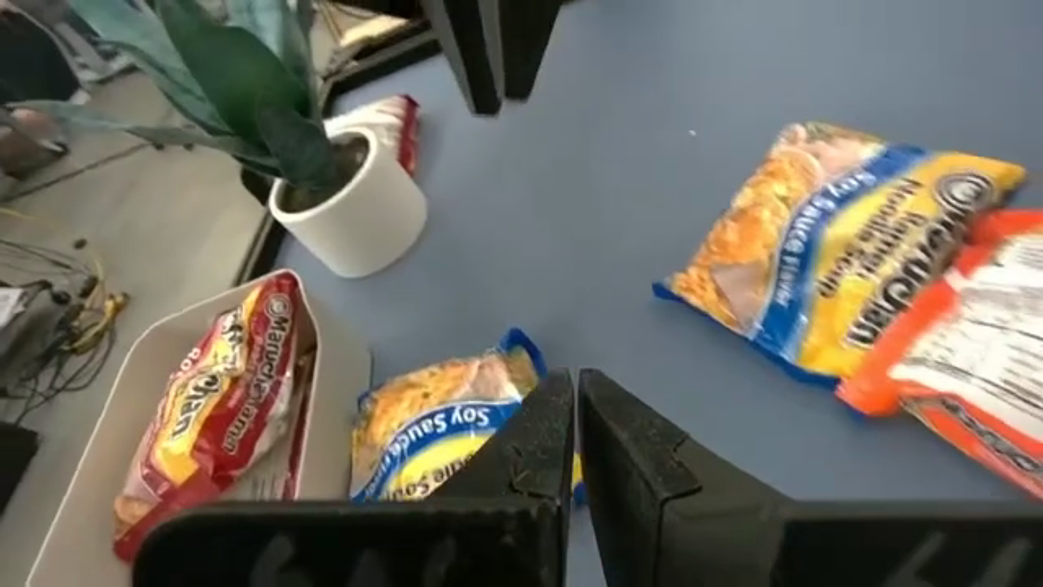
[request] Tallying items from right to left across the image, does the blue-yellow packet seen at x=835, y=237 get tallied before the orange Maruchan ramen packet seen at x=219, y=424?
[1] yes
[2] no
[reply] [1]
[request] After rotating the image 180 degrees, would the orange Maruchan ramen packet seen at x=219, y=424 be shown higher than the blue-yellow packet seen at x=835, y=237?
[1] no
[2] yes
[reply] [2]
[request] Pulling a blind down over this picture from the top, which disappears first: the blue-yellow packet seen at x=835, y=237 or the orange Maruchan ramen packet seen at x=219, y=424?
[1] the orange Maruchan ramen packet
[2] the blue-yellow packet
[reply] [2]
